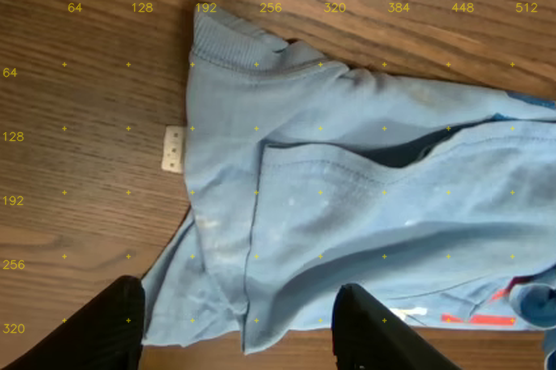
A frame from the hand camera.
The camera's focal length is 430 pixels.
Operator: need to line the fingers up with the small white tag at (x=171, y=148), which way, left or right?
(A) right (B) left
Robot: (B)
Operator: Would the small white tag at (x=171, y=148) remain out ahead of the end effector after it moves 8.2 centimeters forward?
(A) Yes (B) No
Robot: (A)
